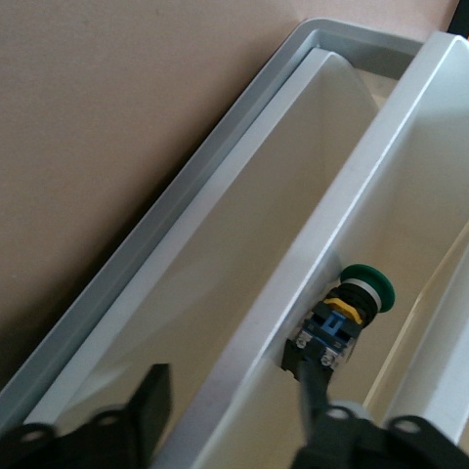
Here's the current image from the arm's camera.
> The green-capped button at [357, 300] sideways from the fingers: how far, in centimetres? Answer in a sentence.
The left/right displacement of the green-capped button at [357, 300] relative to the tool tip is 6.5cm to the right.
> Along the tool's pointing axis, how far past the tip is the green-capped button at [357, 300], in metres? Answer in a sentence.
Projected onto the approach axis, the distance from the fingertips to the green-capped button at [357, 300] comes to 0.052m.
